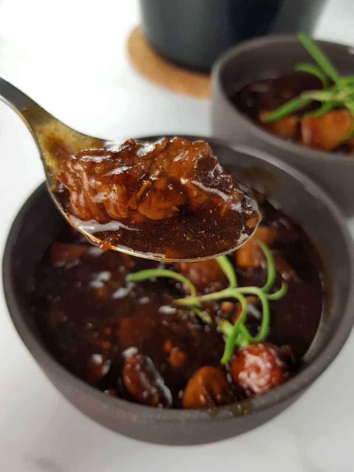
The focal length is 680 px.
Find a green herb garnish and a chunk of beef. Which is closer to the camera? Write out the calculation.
Green herb garnish: pixel (231, 291), depth ≈ 27.0 cm
Chunk of beef: pixel (146, 181), depth ≈ 23.1 cm
Comparison: 23.1 < 27.0
Answer: chunk of beef
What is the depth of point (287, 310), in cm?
27.1
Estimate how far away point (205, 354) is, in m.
0.258
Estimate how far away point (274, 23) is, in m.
0.388
